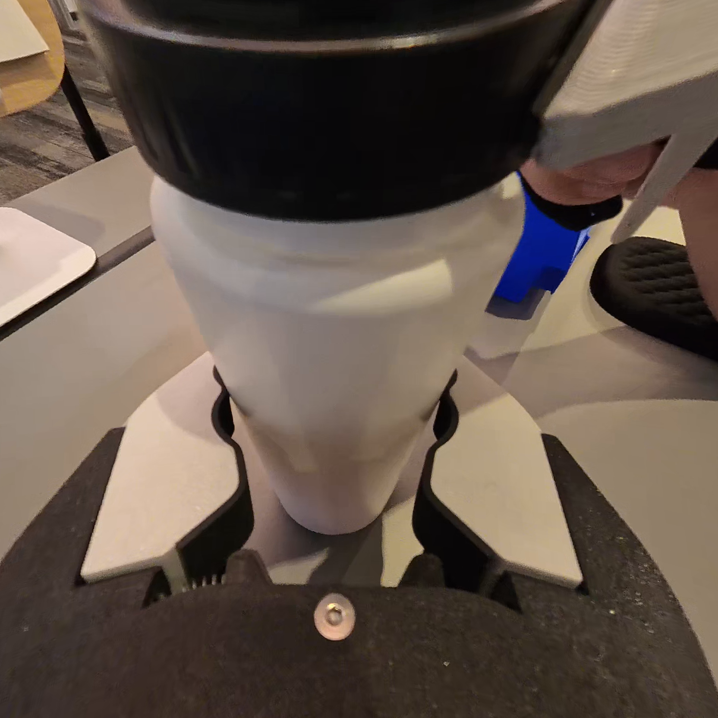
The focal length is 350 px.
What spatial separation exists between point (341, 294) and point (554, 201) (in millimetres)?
134

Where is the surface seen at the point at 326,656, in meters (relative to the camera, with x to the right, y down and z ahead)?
(-0.004, 0.039, 0.044)

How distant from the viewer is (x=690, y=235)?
9.54 inches

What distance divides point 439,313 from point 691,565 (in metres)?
0.259

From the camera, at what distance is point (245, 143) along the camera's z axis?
0.128 ft

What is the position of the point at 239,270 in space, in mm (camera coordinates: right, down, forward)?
(-18, -13, 52)

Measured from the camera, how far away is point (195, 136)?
0.131 ft

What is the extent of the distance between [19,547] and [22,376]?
0.851 feet

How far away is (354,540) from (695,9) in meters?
0.212

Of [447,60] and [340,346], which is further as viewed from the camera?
[340,346]

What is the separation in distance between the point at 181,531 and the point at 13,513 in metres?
0.215

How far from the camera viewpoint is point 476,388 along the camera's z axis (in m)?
0.107

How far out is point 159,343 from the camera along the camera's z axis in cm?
26.5

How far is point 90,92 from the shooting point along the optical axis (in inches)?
91.11

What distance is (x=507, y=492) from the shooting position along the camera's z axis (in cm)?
7.4

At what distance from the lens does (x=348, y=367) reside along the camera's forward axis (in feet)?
0.208

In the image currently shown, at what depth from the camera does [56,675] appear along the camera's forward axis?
4.2 centimetres

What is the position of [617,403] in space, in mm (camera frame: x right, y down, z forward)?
(190, 33, 267)

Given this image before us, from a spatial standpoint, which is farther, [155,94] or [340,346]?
[340,346]
